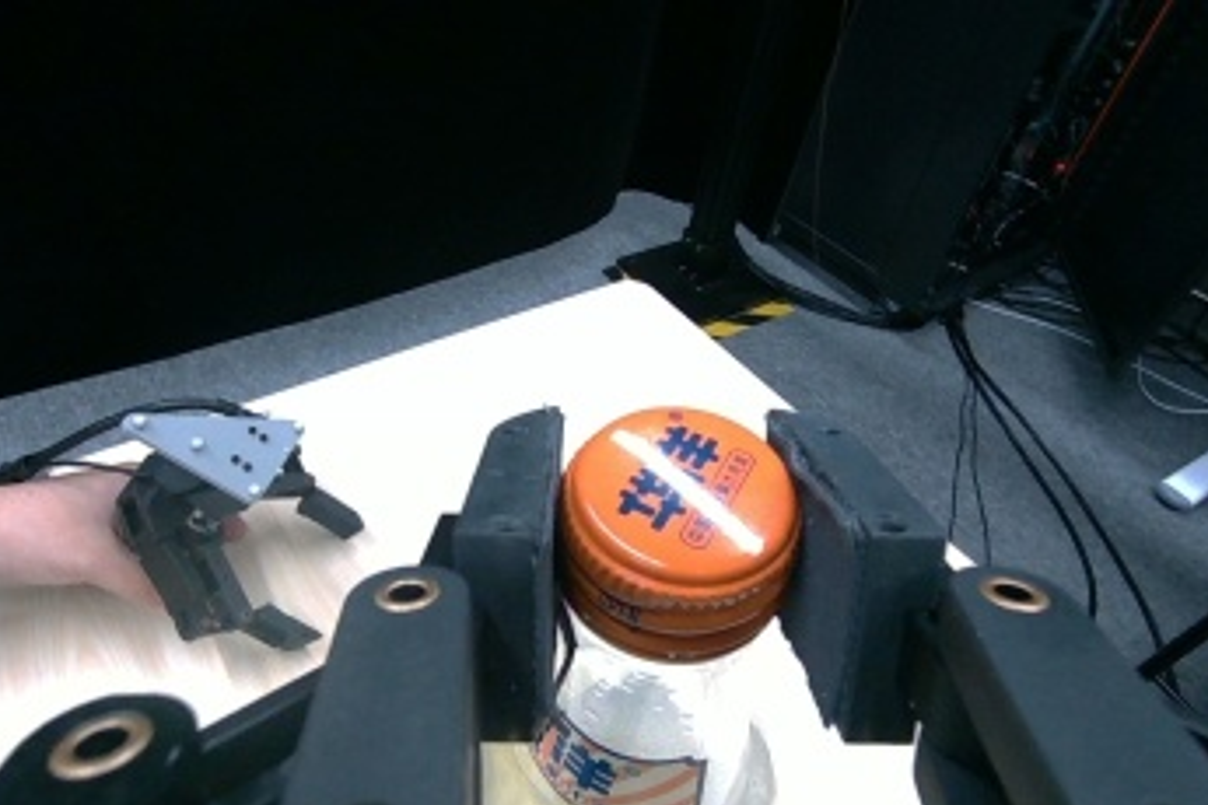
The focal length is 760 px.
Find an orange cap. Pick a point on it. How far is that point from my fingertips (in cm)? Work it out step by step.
Where the fingertips would meet: at (657, 463), depth ≈ 11.2 cm
Orange cap: at (677, 488), depth ≈ 8.7 cm
Ahead = object depth - fingertip depth = 8.7 - 11.2 = -2.5 cm
Right of the fingertips ≈ 0.0 cm
Down from the fingertips ≈ 0.1 cm
Total distance = sqrt(ahead^2 + right^2 + down^2) = sqrt((-2.5)^2 + 0.0^2 + 0.1^2) = 2.5 cm
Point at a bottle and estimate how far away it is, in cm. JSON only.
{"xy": [642, 764], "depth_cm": 9.6}
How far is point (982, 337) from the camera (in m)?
1.831
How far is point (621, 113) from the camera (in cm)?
150.0
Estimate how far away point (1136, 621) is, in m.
1.291
